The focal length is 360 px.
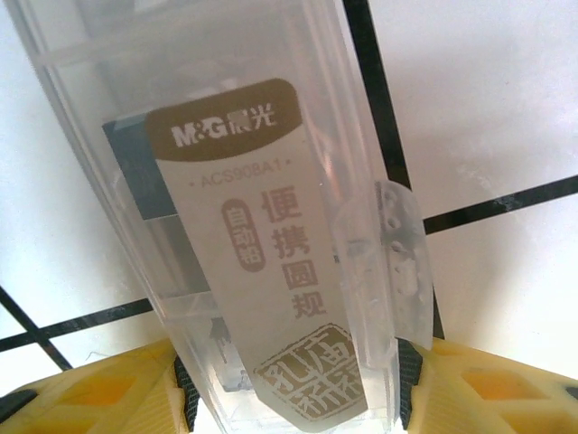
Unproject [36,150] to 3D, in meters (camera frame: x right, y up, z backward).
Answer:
(-0.051, 0.014, -0.071)

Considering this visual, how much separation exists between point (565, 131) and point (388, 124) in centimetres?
3.3

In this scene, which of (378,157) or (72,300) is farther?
(72,300)

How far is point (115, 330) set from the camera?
93mm

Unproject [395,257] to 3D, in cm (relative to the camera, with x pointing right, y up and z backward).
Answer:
(2.2, -0.8, -7.5)

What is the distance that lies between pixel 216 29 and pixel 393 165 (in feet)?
0.130

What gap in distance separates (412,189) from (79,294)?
0.082m

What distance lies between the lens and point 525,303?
0.274 ft

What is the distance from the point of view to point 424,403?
0.237 ft

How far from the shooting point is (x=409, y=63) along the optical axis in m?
0.061

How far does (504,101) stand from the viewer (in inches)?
2.48

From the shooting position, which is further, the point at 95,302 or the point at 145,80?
the point at 95,302

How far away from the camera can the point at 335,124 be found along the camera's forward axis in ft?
0.205

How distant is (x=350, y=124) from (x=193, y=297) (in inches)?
1.72

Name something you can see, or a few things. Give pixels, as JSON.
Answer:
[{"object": "clear packet", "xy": [253, 226]}]

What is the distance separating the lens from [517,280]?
0.265 feet

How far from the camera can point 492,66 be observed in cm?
6.1
